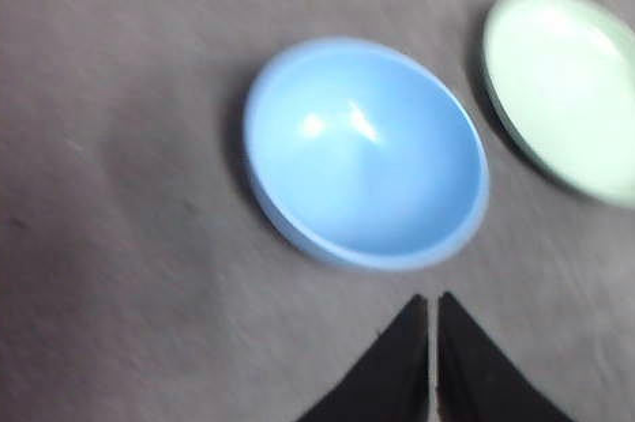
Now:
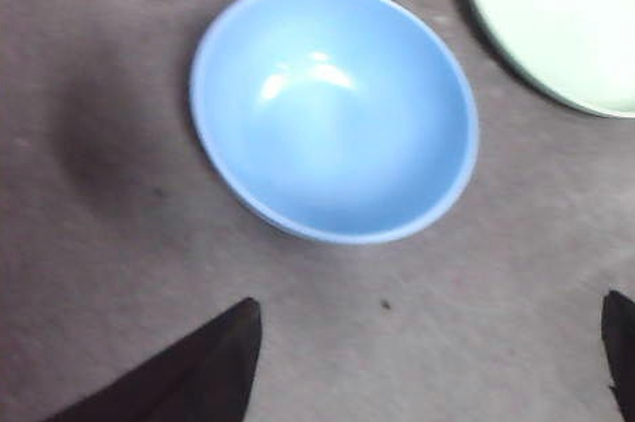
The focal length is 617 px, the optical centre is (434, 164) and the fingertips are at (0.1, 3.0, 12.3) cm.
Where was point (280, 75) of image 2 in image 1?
[319, 121]
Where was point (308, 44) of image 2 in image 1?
[347, 98]
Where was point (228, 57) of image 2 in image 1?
[279, 97]
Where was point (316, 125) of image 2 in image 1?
[344, 167]
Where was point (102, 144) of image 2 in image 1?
[147, 159]
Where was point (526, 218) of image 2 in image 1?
[516, 277]
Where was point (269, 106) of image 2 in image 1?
[307, 145]
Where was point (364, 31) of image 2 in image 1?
[397, 94]
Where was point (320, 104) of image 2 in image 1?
[350, 150]
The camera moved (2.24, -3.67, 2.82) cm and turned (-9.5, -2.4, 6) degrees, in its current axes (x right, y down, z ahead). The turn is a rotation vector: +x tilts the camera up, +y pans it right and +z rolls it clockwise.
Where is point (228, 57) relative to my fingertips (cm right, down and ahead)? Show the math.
Same point in image 1: (279, 97)
Lens distortion: small
With the camera's turn undone = (279, 97) rotated by (9.5, 2.4, -6) degrees = (290, 8)
Shift in x = 290 - 228 = 62 px
Pixels from centre = 290 - 434 = -144 px
Depth = (focal length · move right - pixels from centre · move ahead) / shift = (617 · 2.24 - (-144) · 2.82) / 62 = (1382.08 - (-406.08)) / 62 = 1788.16 / 62 = 28.8 cm
Right of the camera = (x - centre x) · depth / focal length = (228 - 434) · 28.8 / 617 = -9.6 cm
Down from the camera = (y - centre y) · depth / focal length = (57 - 164) · 28.8 / 617 = -5.0 cm
Offset = (right, down, depth) - fingertips = (-9.6, -5.0, 28.8) - (0.1, 3.0, 12.3) = (-9.7, -8.0, 16.5) cm
Between the fingers? no
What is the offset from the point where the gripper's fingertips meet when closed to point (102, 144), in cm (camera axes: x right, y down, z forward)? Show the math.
Same point in image 1: (147, 159)
Lens distortion: small
With the camera's turn undone = (147, 159) rotated by (9.5, 2.4, -6) degrees = (171, 86)
Shift in x = 171 - 102 = 69 px
Pixels from centre = 171 - 434 = -263 px
Depth = (focal length · move right - pixels from centre · move ahead) / shift = (617 · 2.24 - (-263) · 2.82) / 69 = (1382.08 - (-741.66)) / 69 = 2123.74 / 69 = 30.8 cm
Right of the camera ≈ -16.4 cm
Down from the camera ≈ -0.9 cm
Offset = (right, down, depth) - fingertips = (-16.4, -0.9, 30.8) - (0.1, 3.0, 12.3) = (-16.5, -3.9, 18.5) cm
Between the fingers? no
